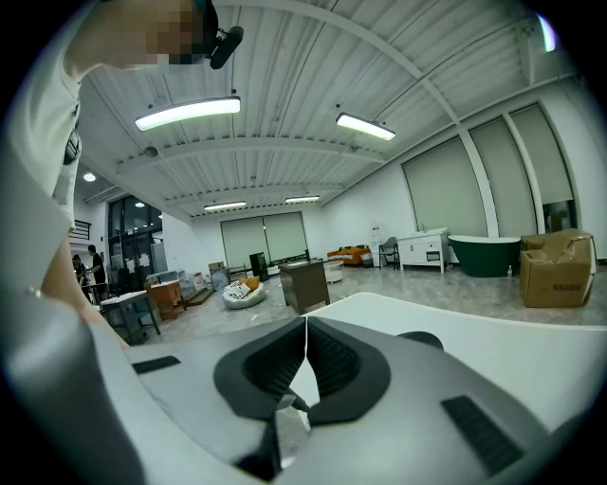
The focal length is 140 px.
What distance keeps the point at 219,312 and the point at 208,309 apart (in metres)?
0.524

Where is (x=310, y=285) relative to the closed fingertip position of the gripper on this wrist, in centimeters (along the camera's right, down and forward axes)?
(6.2, 46.3, 173.0)

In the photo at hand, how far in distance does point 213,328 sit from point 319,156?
3.985 m

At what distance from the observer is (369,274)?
3409 millimetres

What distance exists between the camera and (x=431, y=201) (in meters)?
2.587

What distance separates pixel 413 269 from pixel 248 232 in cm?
542.4

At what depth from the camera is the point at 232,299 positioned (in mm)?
2675

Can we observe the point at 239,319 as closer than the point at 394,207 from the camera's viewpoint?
Yes

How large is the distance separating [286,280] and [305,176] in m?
3.160

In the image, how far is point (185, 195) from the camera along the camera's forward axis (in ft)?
10.170

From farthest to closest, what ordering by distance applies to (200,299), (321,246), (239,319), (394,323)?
1. (321,246)
2. (200,299)
3. (239,319)
4. (394,323)

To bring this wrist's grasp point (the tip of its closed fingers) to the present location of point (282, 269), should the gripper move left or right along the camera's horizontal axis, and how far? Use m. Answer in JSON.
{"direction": "left", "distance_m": 0.368}

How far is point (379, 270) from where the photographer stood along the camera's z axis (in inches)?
137.82

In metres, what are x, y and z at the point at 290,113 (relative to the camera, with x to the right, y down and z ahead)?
(-0.231, -1.962, 1.666)

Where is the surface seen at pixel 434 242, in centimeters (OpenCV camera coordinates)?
(250.0, -8.1, 225.4)

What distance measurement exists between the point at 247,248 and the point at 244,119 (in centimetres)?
441.7

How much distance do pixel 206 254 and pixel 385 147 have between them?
21.026 feet

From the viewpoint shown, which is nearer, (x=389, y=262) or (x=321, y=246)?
(x=389, y=262)

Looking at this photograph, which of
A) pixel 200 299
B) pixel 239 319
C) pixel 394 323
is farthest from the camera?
pixel 200 299

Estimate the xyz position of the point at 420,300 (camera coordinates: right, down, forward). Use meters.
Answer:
(1.582, 0.758, 1.616)

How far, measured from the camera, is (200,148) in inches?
65.76

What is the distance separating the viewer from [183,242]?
4259mm

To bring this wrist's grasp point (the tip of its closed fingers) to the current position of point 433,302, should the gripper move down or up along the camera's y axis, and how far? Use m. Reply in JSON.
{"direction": "down", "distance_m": 0.696}

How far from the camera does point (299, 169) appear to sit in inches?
134.68

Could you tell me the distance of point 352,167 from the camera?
146.01 inches

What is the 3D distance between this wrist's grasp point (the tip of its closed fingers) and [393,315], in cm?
92.3

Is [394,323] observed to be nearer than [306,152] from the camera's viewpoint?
Yes
